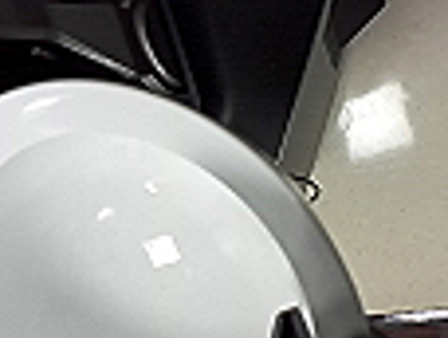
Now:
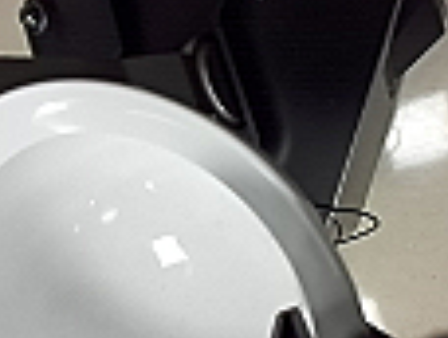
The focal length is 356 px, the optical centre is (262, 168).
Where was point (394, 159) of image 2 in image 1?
[341, 138]
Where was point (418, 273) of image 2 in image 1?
[362, 247]
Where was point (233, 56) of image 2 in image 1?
[174, 15]
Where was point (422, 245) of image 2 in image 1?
[366, 220]
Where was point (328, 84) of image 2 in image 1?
[270, 47]
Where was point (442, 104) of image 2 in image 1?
[386, 81]
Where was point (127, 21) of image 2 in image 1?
out of view
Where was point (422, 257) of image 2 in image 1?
[365, 231]
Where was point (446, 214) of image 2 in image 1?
[388, 189]
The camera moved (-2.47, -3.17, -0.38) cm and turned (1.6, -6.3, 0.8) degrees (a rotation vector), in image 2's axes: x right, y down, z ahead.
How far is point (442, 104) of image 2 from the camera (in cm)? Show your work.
Same point in image 1: (386, 81)
Lens distortion: small
Corrected for the turn = (386, 81) rotated by (-1.6, 6.3, -0.8) degrees = (430, 86)
Parallax in y = 86 − 104 = -18 px
Pixels from centre = 86 − 168 = -82 px
Depth = (focal length × move down − pixels from centre × move ahead) / parallax = (356 × (-3.17) − (-82) × (-0.38)) / (-18) = (-1128.52 − 31.16) / (-18) = -1159.68 / (-18) = 64.4 cm
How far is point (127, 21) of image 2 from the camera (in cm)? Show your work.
Same point in image 1: out of view, so can't triangulate
Depth ≈ 57.1 cm
